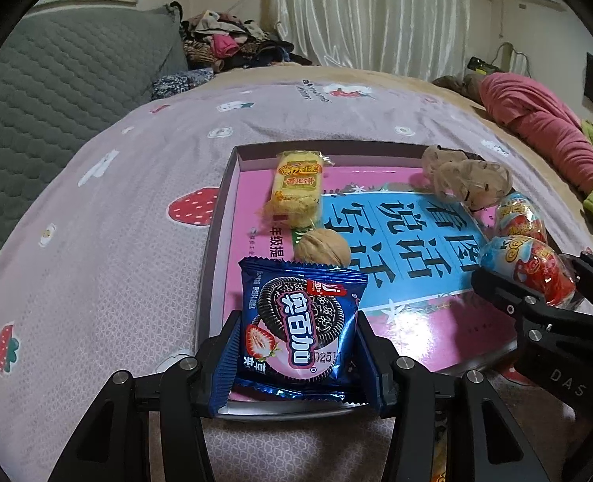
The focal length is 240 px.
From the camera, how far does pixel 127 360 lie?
108 mm

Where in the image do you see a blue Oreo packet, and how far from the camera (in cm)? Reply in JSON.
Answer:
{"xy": [299, 321], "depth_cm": 10.1}

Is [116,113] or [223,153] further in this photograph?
[116,113]

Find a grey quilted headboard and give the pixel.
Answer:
[67,81]

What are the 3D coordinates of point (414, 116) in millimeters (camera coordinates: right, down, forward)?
(225, -244, 386)

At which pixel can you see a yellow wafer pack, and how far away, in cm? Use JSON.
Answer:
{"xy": [298, 188], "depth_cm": 18.2}

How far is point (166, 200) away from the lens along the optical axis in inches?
8.45

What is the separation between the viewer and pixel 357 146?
241 millimetres

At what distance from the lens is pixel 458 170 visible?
0.18 m

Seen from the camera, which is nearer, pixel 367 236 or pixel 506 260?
pixel 506 260

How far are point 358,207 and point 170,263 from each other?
158mm

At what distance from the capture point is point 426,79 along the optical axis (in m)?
1.98

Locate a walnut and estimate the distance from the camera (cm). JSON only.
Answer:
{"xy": [322, 248], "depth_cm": 14.3}

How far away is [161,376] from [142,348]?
0.07 metres

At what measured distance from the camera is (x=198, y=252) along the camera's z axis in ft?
0.56

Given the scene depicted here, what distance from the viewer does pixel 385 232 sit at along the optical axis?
18.2 centimetres

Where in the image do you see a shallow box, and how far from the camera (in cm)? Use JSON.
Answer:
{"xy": [214, 235], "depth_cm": 15.1}

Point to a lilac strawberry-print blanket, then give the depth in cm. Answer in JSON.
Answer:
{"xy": [106, 219], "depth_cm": 19.6}

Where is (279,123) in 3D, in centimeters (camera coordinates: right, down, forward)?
(-2.5, -16.9, 32.1)

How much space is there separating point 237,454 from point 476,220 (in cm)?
27.1

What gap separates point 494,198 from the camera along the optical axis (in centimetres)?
16.7

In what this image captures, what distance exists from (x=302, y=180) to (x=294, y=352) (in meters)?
0.13

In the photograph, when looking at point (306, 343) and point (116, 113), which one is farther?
point (116, 113)
